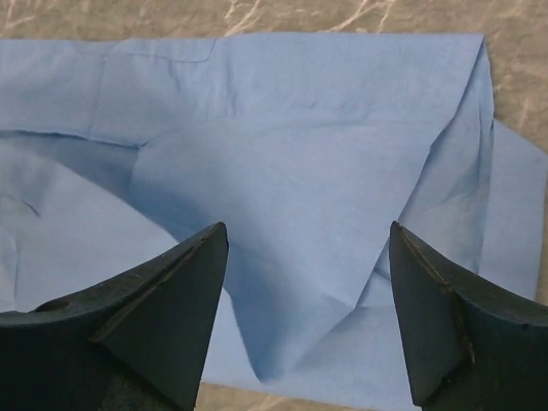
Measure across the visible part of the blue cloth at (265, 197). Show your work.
Actual span ≈ 26.9 cm
Edge pixels: (265, 34), (265, 391)
Span in the image = 391 - 34 = 357 px
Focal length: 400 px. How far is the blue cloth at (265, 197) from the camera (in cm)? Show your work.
Depth = focal length * actual span / span in the image = 400 * 26.9 / 357 = 30.1 cm
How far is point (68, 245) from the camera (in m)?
0.298
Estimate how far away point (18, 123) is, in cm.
33.3
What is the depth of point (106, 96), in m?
0.318
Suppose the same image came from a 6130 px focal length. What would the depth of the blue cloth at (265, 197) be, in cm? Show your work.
Depth = focal length * actual span / span in the image = 6130 * 26.9 / 357 = 461.9 cm
